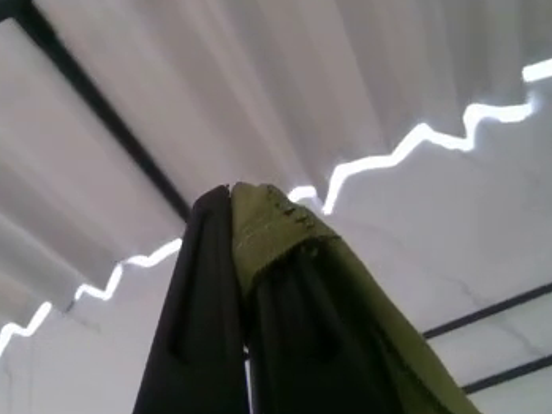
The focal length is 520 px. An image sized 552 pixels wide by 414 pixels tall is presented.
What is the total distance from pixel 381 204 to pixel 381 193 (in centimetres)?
3.9

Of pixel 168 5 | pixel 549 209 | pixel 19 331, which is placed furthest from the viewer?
pixel 19 331

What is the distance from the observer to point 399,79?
4.671 feet

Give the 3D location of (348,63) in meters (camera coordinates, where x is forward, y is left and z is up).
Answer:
(1.338, -0.177, 0.358)

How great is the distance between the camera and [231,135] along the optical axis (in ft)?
4.571

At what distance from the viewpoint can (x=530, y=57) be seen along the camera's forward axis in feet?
4.919

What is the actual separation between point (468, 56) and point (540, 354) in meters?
0.745

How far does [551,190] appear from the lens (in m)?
1.377

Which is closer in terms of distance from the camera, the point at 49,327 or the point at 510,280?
the point at 510,280

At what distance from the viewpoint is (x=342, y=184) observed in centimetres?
160.8

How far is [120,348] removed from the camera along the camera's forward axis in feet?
5.036

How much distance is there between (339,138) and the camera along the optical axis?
1.508m

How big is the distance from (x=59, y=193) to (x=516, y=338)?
116.6cm

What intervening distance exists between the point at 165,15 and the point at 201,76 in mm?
181

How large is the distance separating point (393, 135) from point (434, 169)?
15.0cm

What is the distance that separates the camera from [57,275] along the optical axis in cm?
155.3

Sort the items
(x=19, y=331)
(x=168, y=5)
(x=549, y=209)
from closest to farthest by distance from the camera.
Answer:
(x=168, y=5) < (x=549, y=209) < (x=19, y=331)

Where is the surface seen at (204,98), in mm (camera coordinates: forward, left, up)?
(1290, 181, 274)

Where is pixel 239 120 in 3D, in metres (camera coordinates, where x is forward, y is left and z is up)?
(1.369, 0.099, 0.228)

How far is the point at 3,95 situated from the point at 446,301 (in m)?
1.151

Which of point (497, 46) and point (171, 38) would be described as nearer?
point (171, 38)

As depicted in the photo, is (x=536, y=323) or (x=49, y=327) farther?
(x=49, y=327)

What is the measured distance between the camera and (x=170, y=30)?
113.8 centimetres
